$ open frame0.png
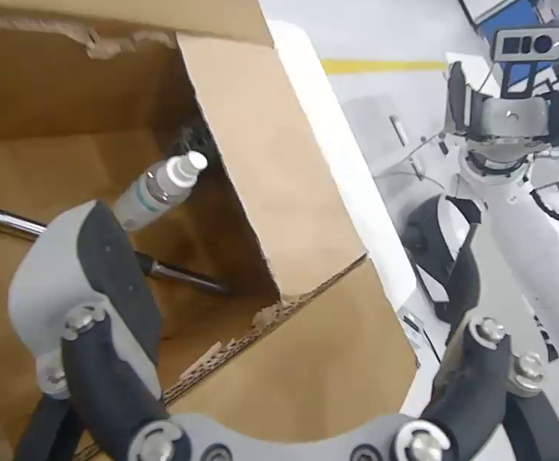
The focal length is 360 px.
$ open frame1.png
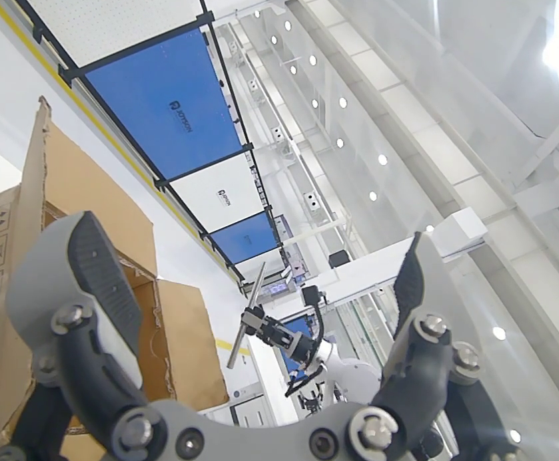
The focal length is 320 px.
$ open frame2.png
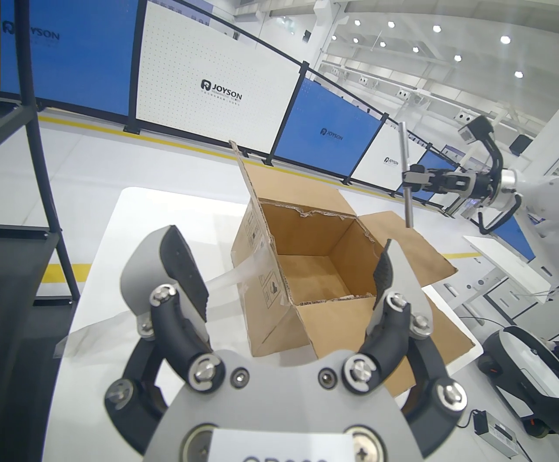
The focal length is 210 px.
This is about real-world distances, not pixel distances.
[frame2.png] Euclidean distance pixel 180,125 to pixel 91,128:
30.2 inches
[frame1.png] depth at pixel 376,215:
273.2 inches
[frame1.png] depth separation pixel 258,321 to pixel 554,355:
159.7 inches
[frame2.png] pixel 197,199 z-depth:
23.5 inches
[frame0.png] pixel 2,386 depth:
10.5 inches
